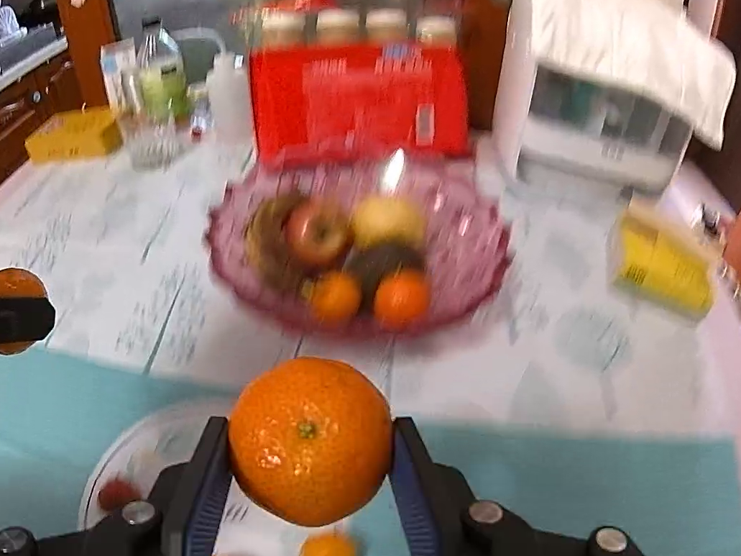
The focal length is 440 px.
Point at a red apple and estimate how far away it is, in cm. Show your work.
Pixel: (318, 231)
Opposite edges: (318, 199), (318, 268)
Span in the image = 268 − 199 = 69 px
Actual span ≈ 6.4 cm
Depth = focal length × actual span / span in the image = 440 × 6.4 / 69 = 40.8 cm
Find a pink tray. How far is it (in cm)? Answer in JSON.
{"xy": [466, 248], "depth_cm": 39.9}
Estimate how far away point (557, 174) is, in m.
0.478
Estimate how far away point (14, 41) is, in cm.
116.7
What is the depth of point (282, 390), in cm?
11.1
